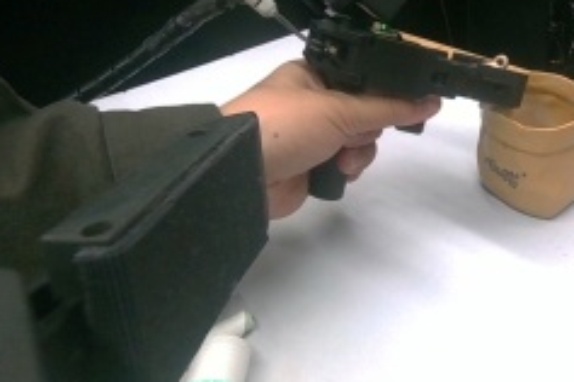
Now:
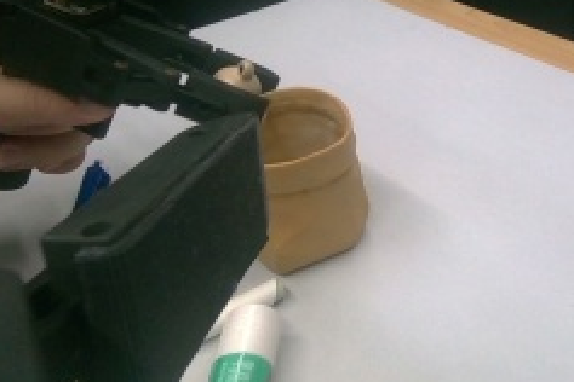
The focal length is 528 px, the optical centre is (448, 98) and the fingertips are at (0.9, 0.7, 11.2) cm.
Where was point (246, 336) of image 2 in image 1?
[215, 365]
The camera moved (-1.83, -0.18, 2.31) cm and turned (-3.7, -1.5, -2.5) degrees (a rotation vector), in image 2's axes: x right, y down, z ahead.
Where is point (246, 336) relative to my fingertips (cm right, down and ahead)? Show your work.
Match in image 1: (215, 365)
Lens distortion: small
With the camera's turn undone = (215, 365) rotated by (3.7, 1.5, 2.5) degrees = (228, 311)
Parallax in y = 311 - 336 = -25 px
Pixels from centre = 311 - 98 = 213 px
Depth = (focal length * move down - pixels from centre * move ahead) / parallax = (528 * (-0.18) - 213 * 2.31) / (-25) = (-95.04 - 492.03) / (-25) = -587.07 / (-25) = 23.5 cm
Right of the camera ~ -9.1 cm
Down from the camera ~ 10.7 cm
Offset = (right, down, depth) - fingertips = (-9.1, 10.7, 23.5) - (0.9, 0.7, 11.2) = (-10.0, 10.0, 12.3) cm
Is that point where the fingertips would close? no
